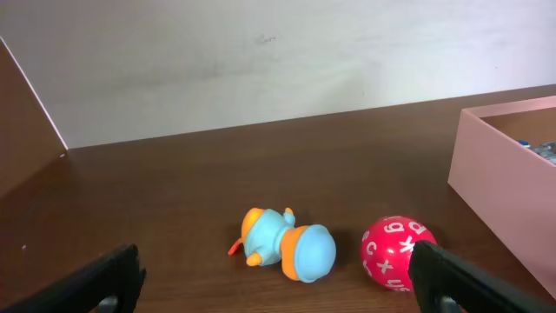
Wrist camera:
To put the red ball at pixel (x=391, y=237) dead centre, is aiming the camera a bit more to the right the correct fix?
yes

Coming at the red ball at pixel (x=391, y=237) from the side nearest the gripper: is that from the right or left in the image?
left

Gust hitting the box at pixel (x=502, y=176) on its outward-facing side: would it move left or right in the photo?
left

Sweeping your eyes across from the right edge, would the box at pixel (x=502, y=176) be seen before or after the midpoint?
before

